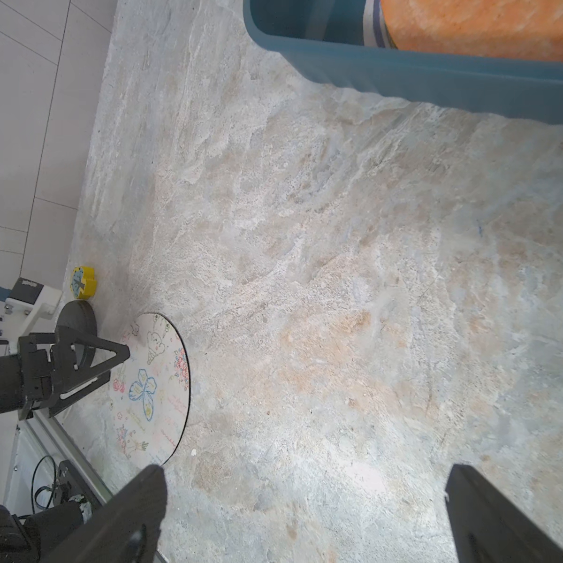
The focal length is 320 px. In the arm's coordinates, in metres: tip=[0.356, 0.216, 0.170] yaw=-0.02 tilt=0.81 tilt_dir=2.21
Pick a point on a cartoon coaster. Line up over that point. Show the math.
Cartoon coaster: at (151, 382)
Where the gripper would land: (428, 399)
Offset right in the picture ~ -0.341 m
Offset up in the picture ~ -0.011 m (as if seen from straight overhead; perspective puts the point's pixel above the landing spot)
Picture right, in the arm's axes = (cos(yaw), sin(yaw)) = (cos(-0.02), sin(-0.02)) = (1.000, -0.020)
Picture up, in the arm's axes = (-sin(yaw), cos(yaw)) = (0.020, 1.000)
Move = offset right * picture right + offset up * picture up = -0.341 * (1.000, -0.020) + (-0.011) * (0.020, 1.000) = (-0.341, -0.004) m
New position = tip + move = (0.356, 0.216) + (-0.341, -0.004) = (0.015, 0.212) m
Length of the move = sqrt((-0.341)**2 + (-0.004)**2) = 0.341 m
Already lined up (within 0.02 m)? 0.341 >= 0.02, so no
